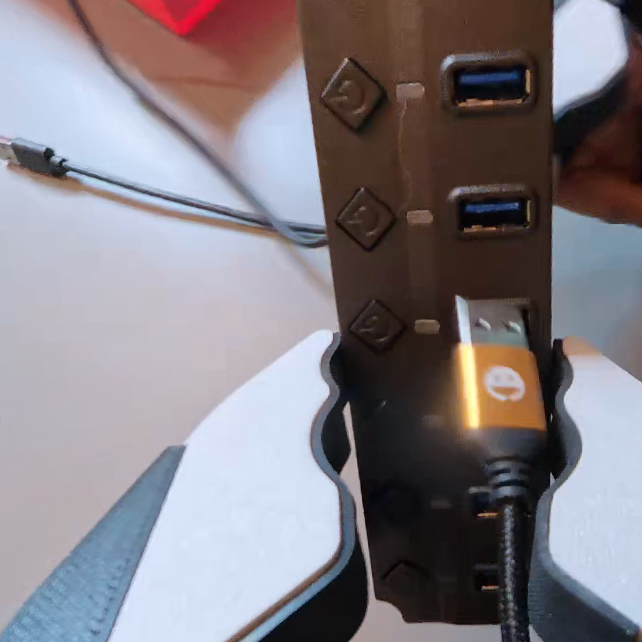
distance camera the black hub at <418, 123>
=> 10.5 cm
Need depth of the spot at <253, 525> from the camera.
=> 7.9 cm
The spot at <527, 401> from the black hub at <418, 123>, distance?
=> 5.5 cm
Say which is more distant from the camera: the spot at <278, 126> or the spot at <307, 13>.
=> the spot at <278, 126>
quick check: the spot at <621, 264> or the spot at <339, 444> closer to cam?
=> the spot at <339, 444>
